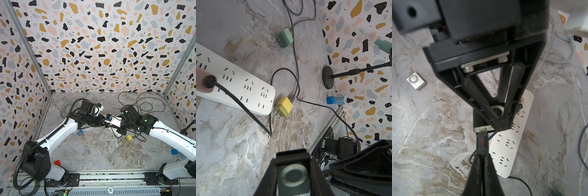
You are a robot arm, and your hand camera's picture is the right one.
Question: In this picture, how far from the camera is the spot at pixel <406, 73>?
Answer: 28.2 centimeters

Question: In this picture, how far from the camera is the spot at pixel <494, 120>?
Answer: 10.2 centimeters

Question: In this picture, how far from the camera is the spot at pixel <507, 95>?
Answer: 9.2 centimeters

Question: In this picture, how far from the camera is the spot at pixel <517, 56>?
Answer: 6.7 centimeters

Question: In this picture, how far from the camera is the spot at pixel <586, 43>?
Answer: 47.0 centimeters

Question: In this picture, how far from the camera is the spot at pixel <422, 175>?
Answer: 24.7 centimeters

